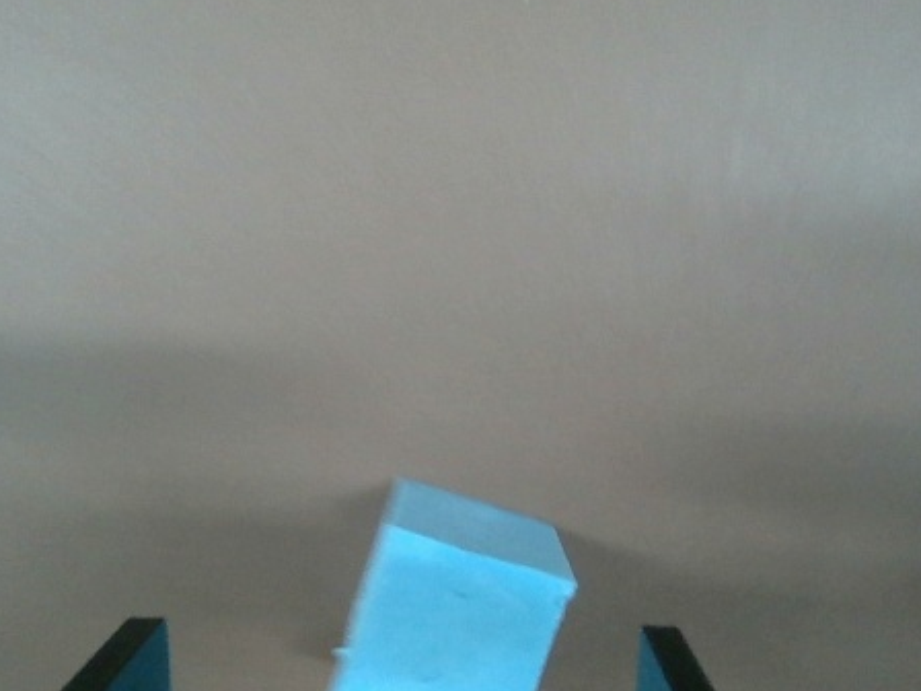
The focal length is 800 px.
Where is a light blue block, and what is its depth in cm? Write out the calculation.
Pixel: (469, 587)
Edge pixels: (360, 590), (548, 652)
Span in the image = sqrt((548 - 360)**2 + (652 - 590)**2) = 198 px
True span ~ 5.8 cm
Depth = focal length * true span / span in the image = 800 * 5.8 / 198 = 23.4 cm
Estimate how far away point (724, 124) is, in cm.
27.6
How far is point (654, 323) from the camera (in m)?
0.28
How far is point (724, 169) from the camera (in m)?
0.28
